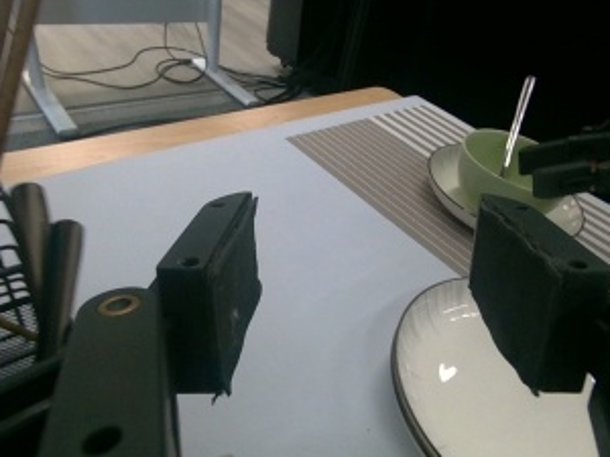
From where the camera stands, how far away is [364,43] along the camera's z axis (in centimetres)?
167.2

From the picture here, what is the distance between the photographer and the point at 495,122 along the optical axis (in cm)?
141.3

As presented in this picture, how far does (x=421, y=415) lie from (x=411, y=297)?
0.397 feet

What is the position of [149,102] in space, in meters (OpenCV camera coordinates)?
(-0.644, -0.526, 1.891)

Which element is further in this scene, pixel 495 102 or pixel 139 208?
pixel 495 102

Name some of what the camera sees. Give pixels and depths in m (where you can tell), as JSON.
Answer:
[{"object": "white ribbed plate", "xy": [456, 364], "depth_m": 0.306}, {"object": "green bowl", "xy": [484, 161]}, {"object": "metal spoon", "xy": [523, 102], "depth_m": 0.489}]

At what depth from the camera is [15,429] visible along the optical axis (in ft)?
0.214

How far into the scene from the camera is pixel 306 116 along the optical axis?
0.633 meters

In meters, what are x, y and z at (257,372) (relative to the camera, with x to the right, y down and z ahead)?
(-0.031, 0.096, 0.294)

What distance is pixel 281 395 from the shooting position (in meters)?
0.284

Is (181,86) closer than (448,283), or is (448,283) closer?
(448,283)

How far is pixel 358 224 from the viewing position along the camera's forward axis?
17.08 inches

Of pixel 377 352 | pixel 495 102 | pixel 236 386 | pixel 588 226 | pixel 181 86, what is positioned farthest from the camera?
pixel 181 86

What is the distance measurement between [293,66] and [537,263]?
2.107 m

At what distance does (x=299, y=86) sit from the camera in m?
2.256

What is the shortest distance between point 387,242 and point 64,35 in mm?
2436

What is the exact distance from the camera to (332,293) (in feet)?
1.174

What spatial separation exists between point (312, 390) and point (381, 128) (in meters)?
0.413
